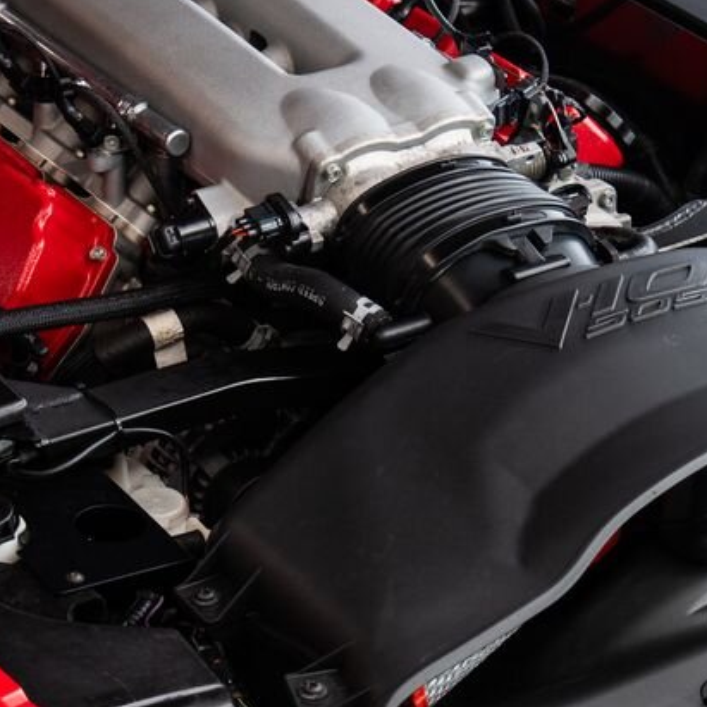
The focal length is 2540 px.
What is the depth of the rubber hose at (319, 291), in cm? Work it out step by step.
Opposite edges: (238, 251), (373, 337)
Physical span ≈ 10.3 cm
Span in pixels = sqrt((373 - 238)^2 + (337 - 251)^2) = 160 px
Depth = focal length * physical span / span in pixels = 2540 * 10.3 / 160 = 163.5 cm
